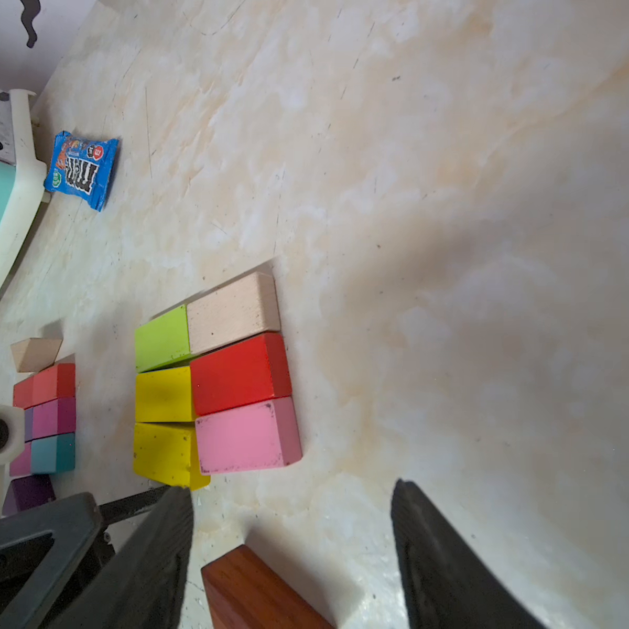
> Which is at a greater distance from the camera, the green block located at <161, 337> or the red block located at <237, 376>? Reply in plain English.
From the camera's viewpoint, the farther of the green block located at <161, 337> and the red block located at <237, 376> is the green block.
> the tan block located at <234, 313>, width
A rough figure will do. Reply in plain English.
To fit around the tan block located at <234, 313>, the fingers should spread 3 cm.
> the depth at the pink block located at <248, 437>? A rough figure will do. Reply in plain English.
In camera coordinates, the pink block located at <248, 437> has a depth of 18 cm.
